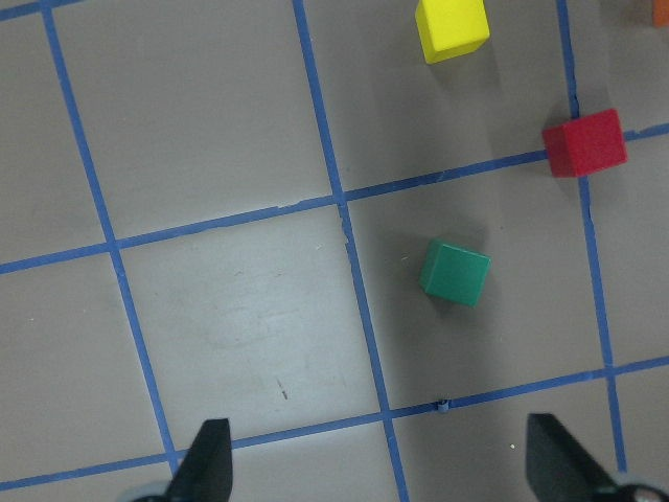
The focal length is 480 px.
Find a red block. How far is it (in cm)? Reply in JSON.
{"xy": [586, 145], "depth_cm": 42.9}
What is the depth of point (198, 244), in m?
0.496
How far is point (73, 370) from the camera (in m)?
0.518
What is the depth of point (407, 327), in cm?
50.7
